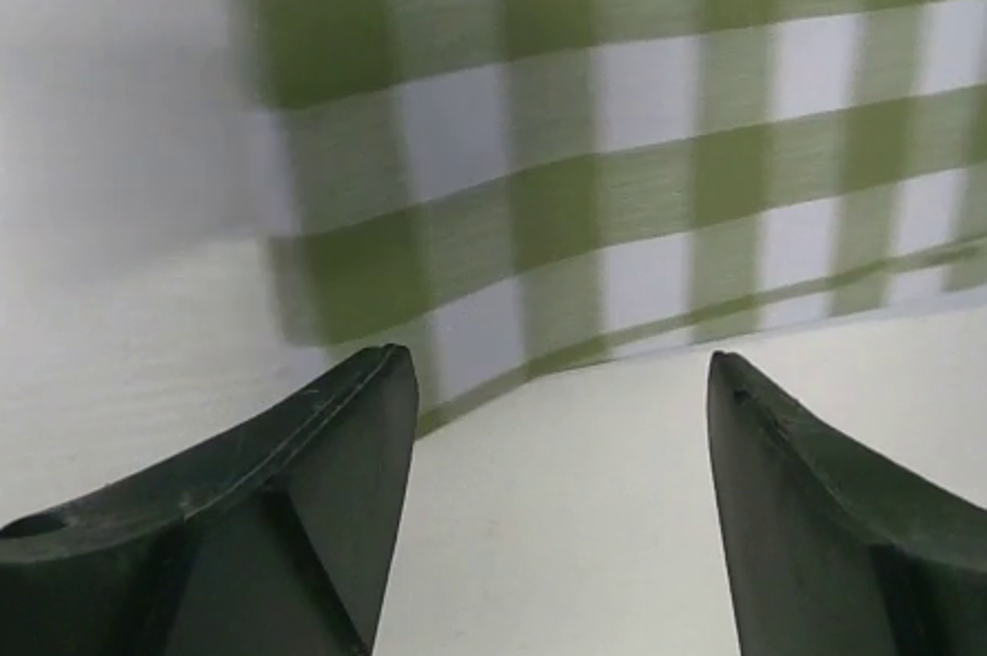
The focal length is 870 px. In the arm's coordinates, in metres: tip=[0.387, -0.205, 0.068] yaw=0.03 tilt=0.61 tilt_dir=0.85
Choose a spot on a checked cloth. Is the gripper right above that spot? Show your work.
Checked cloth: pixel (666, 36)
Going straight down, the gripper lands at: (446, 241)
Error right in the image ≈ 0.053 m
Error up in the image ≈ 0.041 m
Image right, in the arm's axes = (cos(yaw), sin(yaw)) = (cos(0.03), sin(0.03)) = (1.000, 0.030)
Image up, in the arm's axes = (-sin(yaw), cos(yaw)) = (-0.030, 1.000)
Move = error right * image right + error up * image up = 0.053 * (1.000, 0.030) + 0.041 * (-0.030, 1.000) = (0.052, 0.043) m
Goal = tip + move = (0.387, -0.205) + (0.052, 0.043) = (0.439, -0.162) m
Length of the move = sqrt(0.052^2 + 0.043^2) = 0.067 m
Lined up (within 0.02 m)? 0.067 >= 0.02, so no
